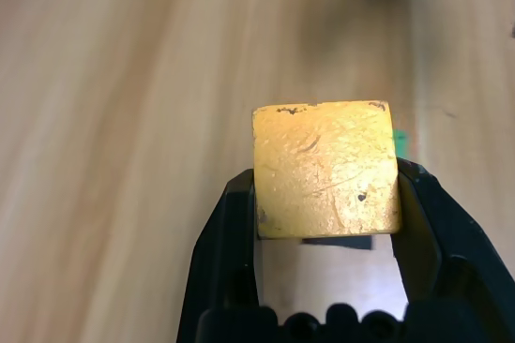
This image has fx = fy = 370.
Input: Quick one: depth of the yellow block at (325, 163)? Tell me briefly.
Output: Roughly 10.5 cm from the viewpoint.
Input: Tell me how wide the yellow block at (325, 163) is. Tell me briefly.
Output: Maybe 4.0 cm.
